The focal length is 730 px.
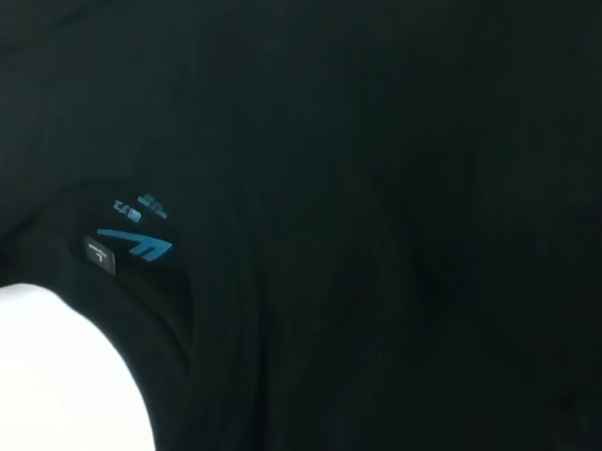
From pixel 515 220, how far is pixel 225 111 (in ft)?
0.420

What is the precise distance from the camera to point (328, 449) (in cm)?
24.4

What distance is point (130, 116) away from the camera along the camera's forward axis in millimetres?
328

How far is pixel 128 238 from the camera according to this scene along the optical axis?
0.312 m

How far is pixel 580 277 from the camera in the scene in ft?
0.685

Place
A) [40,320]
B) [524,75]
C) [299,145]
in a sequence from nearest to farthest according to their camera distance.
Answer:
[524,75] → [299,145] → [40,320]

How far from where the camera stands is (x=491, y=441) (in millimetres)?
217

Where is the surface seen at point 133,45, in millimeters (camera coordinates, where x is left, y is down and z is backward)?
(77, -82, -336)

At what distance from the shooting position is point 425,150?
24.2 cm

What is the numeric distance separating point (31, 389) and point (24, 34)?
0.602 ft

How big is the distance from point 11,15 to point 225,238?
20.7 cm

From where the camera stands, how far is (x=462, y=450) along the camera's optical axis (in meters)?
0.221

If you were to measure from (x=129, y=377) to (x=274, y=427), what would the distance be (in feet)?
0.255

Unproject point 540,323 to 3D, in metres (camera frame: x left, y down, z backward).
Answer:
(-0.069, 0.028, -0.213)

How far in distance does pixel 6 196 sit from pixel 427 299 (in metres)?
0.230

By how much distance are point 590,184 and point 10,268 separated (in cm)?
26.6

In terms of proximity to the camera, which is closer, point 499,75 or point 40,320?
point 499,75

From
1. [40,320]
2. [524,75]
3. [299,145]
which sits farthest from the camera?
[40,320]

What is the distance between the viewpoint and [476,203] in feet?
0.751

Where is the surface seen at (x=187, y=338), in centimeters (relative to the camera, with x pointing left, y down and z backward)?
(4.3, 4.3, -28.1)

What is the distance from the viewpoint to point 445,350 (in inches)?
8.99

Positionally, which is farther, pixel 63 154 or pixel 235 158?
pixel 63 154

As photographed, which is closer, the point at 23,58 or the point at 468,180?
the point at 468,180
